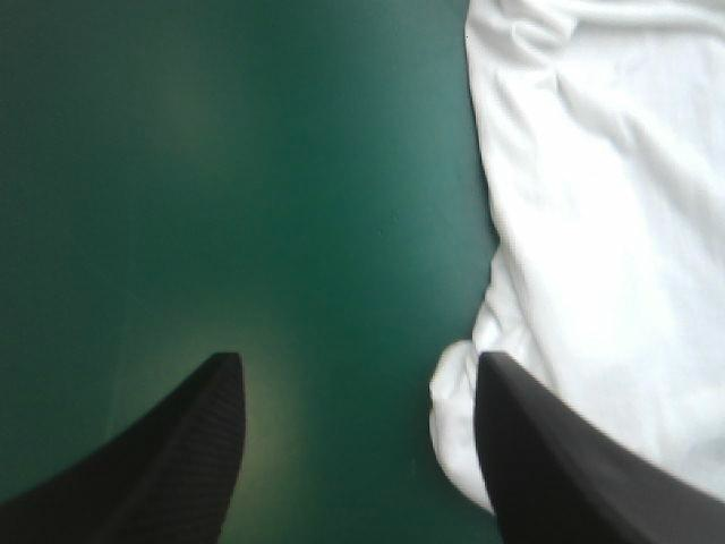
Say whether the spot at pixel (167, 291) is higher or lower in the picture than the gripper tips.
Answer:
The spot at pixel (167, 291) is higher in the picture.
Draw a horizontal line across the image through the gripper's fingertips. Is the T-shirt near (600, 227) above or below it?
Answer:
The T-shirt near (600, 227) appears above the gripper's fingertips in the image.
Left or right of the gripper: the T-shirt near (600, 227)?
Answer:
I'm going with right.
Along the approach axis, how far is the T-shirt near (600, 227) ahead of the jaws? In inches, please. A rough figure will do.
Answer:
Looks like 8in.
